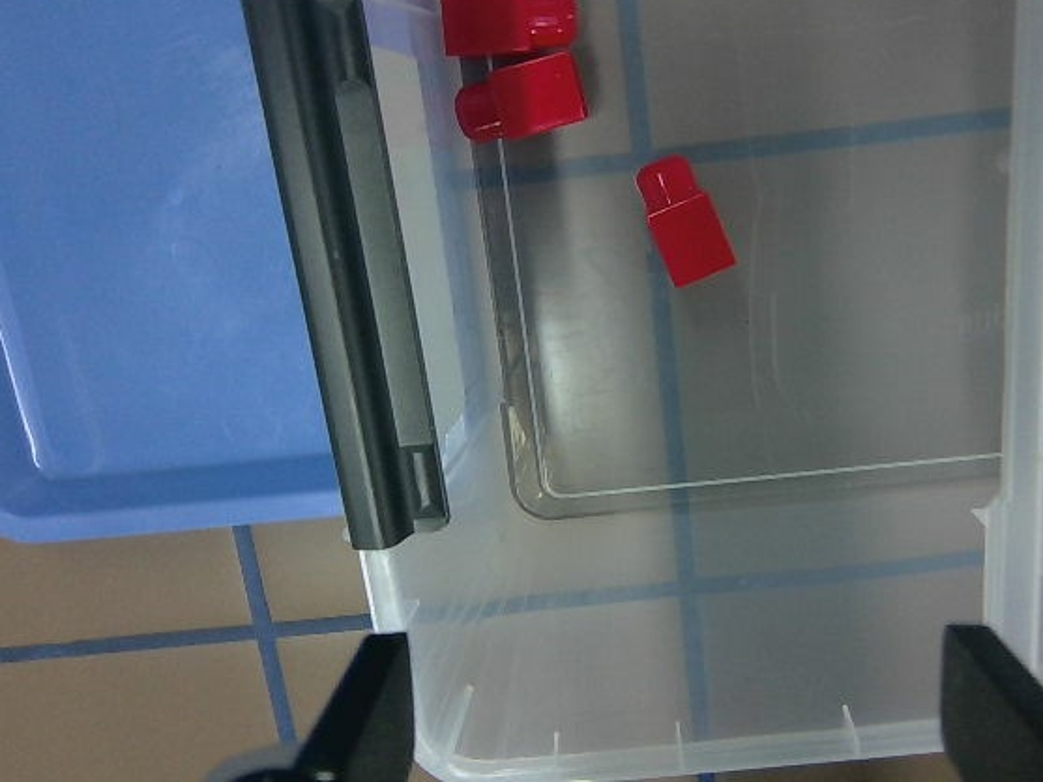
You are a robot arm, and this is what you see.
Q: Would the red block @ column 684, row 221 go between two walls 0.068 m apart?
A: Yes
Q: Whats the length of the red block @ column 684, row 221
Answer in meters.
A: 0.057
